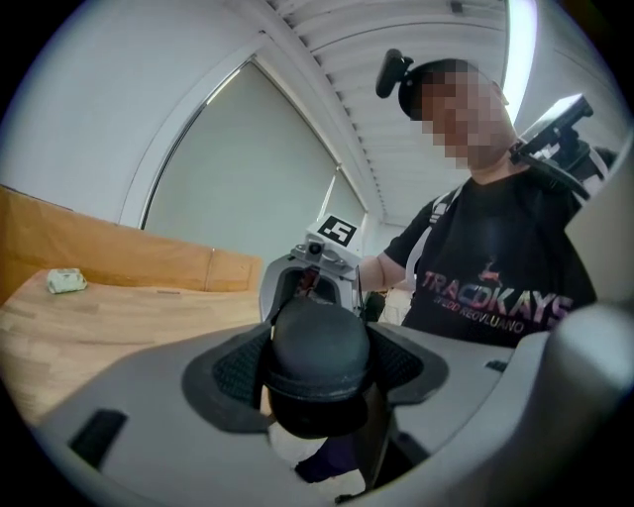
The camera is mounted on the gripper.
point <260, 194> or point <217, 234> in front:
Point <217, 234>.
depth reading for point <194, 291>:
0.70 metres.
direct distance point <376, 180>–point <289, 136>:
2.10 metres.
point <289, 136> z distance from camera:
1.27 metres.
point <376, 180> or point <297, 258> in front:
Point <297, 258>.
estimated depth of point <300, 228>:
1.75 metres.
